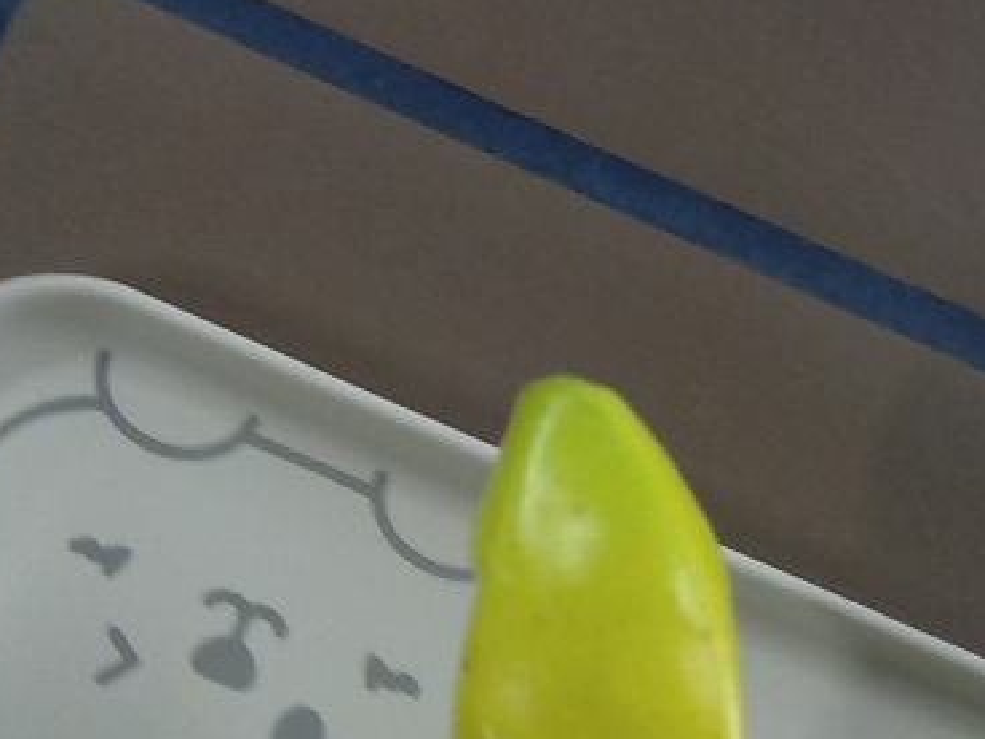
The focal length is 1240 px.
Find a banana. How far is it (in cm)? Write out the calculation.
Pixel: (598, 729)
Opposite edges: (456, 703), (736, 685)
Size in the image = √((736 − 456)² + (703 − 685)²) = 281 px
Real size ≈ 3.0 cm
Depth = focal length × real size ÷ size in the image = 1240 × 3.0 ÷ 281 = 13.2 cm
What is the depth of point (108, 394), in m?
0.23
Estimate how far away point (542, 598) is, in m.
0.13
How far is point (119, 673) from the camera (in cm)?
22.2
